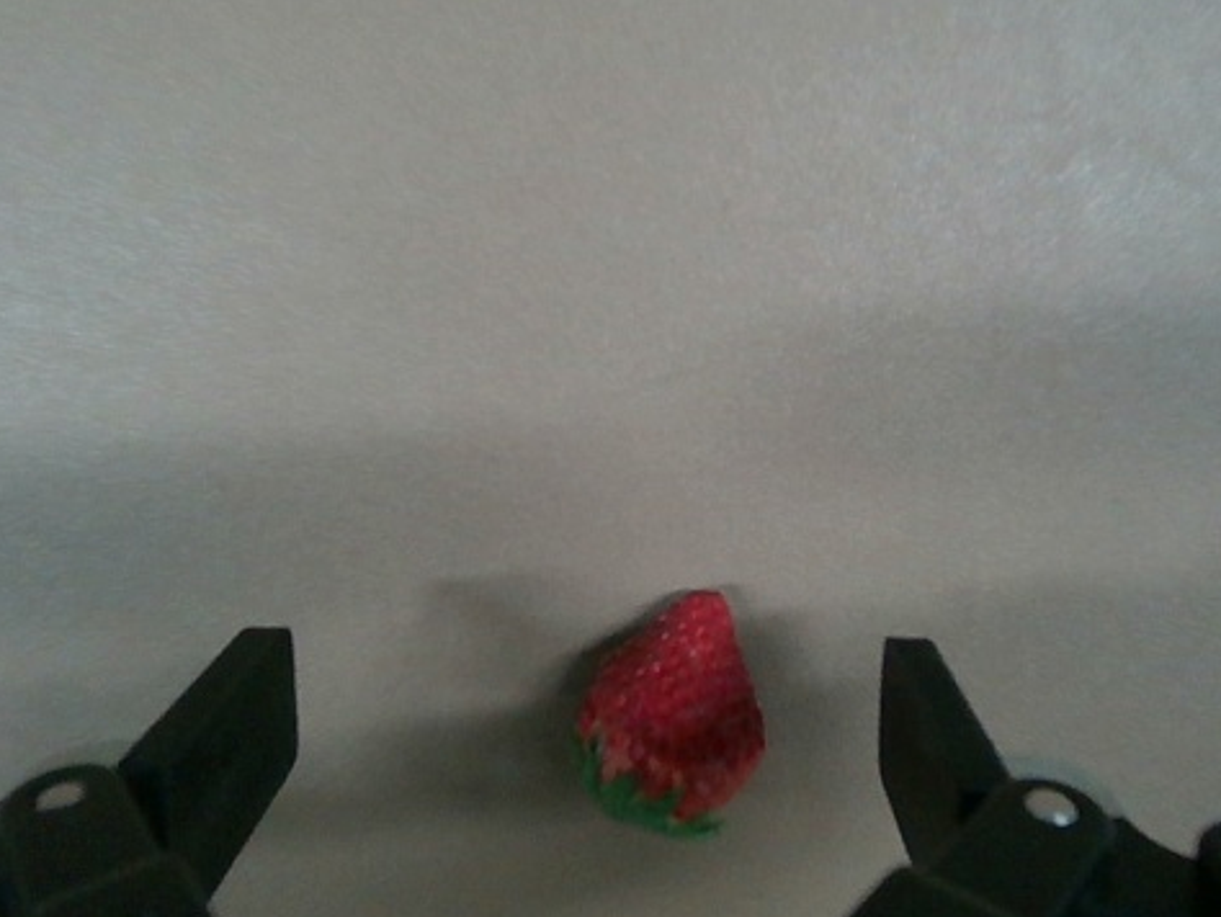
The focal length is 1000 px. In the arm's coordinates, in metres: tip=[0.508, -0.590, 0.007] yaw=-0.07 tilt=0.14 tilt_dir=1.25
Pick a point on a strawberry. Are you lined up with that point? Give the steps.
Strawberry: pixel (671, 712)
Where the gripper would land: (589, 695)
Gap right in the image ≈ 0.013 m
Gap up in the image ≈ 0.000 m
Image right, in the arm's axes = (cos(yaw), sin(yaw)) = (cos(-0.07), sin(-0.07)) = (0.998, -0.070)
Image up, in the arm's axes = (-sin(yaw), cos(yaw)) = (0.070, 0.998)
Move = gap right × image right + gap up × image up = 0.013 × (0.998, -0.070) + 0.000 × (0.070, 0.998) = (0.013, -0.001) m
New position = tip + move = (0.508, -0.590) + (0.013, -0.001) = (0.521, -0.591) m
Distance to move = √(0.013² + (-0.001)²) = 0.013 m
Lined up (within 0.02 m)? 0.013 < 0.02, so yes
